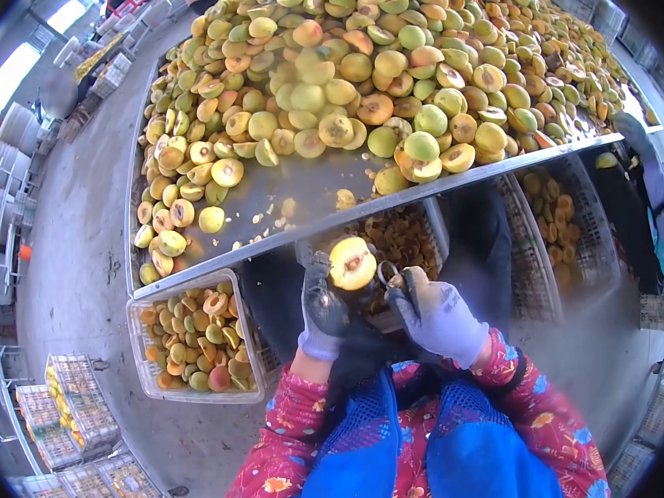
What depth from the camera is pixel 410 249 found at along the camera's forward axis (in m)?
0.646

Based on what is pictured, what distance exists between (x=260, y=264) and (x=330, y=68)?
404mm

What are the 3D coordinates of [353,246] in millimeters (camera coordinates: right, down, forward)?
(28, -3, 329)

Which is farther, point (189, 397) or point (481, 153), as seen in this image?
point (189, 397)

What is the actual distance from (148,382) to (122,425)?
33.12 inches

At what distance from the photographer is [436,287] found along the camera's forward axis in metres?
0.272

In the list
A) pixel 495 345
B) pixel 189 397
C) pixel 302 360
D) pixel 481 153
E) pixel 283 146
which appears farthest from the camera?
pixel 189 397

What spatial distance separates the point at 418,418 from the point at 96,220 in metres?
2.000

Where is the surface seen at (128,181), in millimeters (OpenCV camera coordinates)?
(-578, -198, 537)

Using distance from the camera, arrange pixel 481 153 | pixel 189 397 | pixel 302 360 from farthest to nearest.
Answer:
1. pixel 189 397
2. pixel 481 153
3. pixel 302 360

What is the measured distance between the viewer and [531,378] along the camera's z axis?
8.98 inches

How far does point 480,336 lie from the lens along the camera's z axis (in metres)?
0.258

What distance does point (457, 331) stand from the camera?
0.254 meters

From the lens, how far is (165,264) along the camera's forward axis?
47.2cm

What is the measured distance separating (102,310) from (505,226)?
186.9 centimetres

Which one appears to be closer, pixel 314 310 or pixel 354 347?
pixel 314 310

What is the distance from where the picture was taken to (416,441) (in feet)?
0.760

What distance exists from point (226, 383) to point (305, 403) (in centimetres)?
40.3

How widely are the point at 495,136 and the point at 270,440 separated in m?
0.620

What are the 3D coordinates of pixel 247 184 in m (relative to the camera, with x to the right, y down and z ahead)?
(-0.181, -0.138, 0.514)

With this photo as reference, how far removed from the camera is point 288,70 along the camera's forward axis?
431 mm

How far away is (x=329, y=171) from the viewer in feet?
1.615

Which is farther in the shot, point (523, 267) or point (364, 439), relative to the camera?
point (523, 267)
